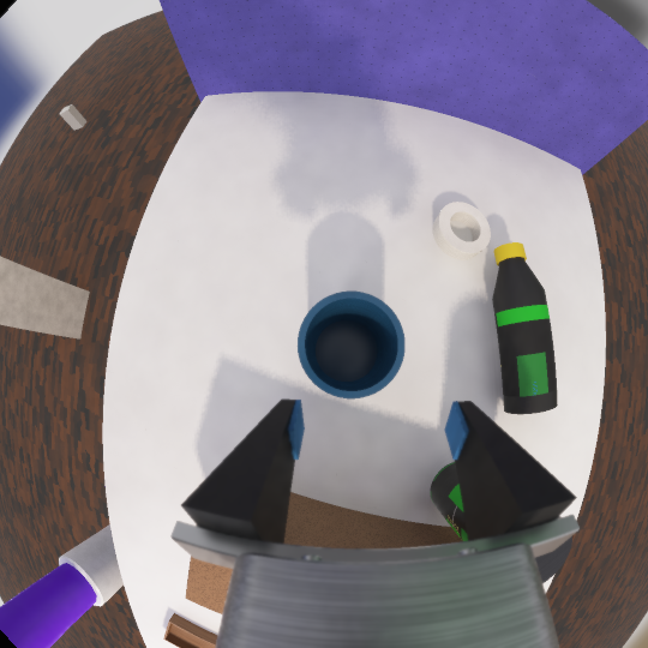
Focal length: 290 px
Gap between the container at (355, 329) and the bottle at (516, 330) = 10.1 centimetres
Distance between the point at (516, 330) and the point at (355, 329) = 13.4 centimetres
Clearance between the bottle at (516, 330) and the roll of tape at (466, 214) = 0.8 centimetres
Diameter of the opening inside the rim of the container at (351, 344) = 5.4 centimetres
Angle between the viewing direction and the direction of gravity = 9 deg
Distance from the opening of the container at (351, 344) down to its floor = 7.1 centimetres
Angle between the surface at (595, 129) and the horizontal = 90 deg
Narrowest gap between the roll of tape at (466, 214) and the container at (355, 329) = 9.9 centimetres
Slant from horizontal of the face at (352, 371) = 0 deg
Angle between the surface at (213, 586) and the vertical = 90 deg
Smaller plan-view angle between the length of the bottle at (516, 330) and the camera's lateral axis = 86 deg
